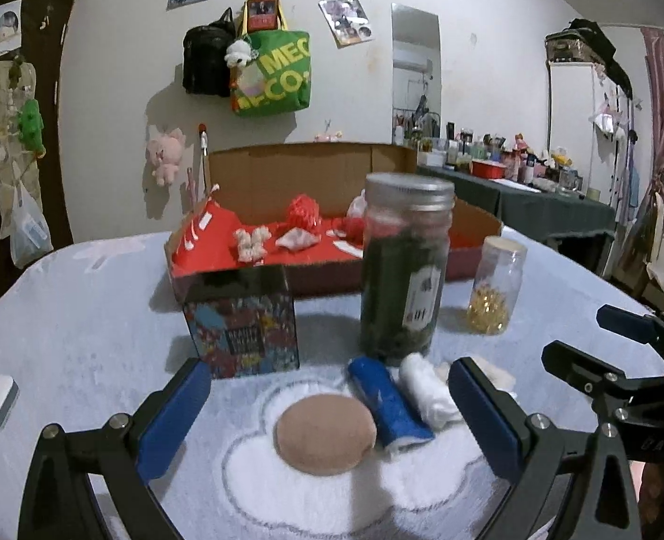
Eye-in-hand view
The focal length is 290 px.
What depth would a depth sensor at the camera report for the white roll at (427, 391)? Answer: 143 mm
how far between the white roll at (427, 391) and the blue roll at (390, 403) Answer: 22 mm
Find the distance between the round tan puff at (326, 434) and the camera. Answer: 136 mm
So how far away from us is the cardboard box at (309, 162) in this picture? Answer: 466 mm
The spot at (323, 157) and the spot at (406, 133): how much farther off is the second one? Answer: 868 mm
Of the spot at (498, 405) and the blue roll at (390, 403), which sits deeper in the scene? Answer: the blue roll at (390, 403)
Give the 3D distance separating the cardboard box at (309, 162) and the patterned black box at (243, 323). Answer: 367 mm
